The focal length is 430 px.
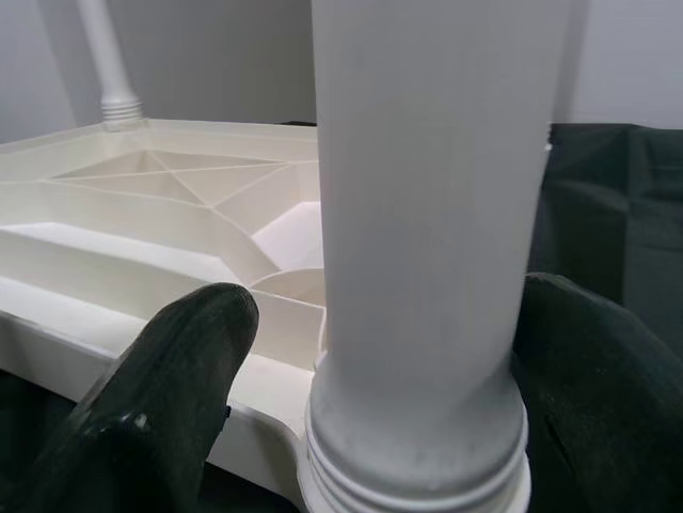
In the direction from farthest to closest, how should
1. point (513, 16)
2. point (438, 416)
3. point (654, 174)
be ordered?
point (654, 174) → point (438, 416) → point (513, 16)

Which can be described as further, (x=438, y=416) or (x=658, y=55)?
(x=658, y=55)

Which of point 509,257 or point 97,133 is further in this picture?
point 97,133

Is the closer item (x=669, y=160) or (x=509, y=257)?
(x=509, y=257)

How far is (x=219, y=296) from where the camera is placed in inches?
3.33

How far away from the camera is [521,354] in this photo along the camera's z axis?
0.08 m

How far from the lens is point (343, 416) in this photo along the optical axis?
0.08 m

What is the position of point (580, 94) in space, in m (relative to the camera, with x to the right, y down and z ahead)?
(0.242, -0.158, 0.431)

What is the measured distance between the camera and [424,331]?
66 millimetres

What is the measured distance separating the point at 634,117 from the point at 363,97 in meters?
0.46

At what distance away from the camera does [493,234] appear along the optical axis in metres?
0.06

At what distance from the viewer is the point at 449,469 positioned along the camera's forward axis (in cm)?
7.3

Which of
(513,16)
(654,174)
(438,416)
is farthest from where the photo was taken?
(654,174)

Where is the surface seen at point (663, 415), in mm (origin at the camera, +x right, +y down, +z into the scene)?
(43, 22, 58)

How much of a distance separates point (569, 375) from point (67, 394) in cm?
19.4

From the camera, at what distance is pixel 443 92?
5.5cm

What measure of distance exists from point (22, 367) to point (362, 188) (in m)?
0.20

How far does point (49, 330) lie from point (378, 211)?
0.16 m

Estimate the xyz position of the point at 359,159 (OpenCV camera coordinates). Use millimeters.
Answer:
(3, -13, 62)

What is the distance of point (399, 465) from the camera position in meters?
0.07

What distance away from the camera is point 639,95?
405 mm

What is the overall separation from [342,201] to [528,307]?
44mm
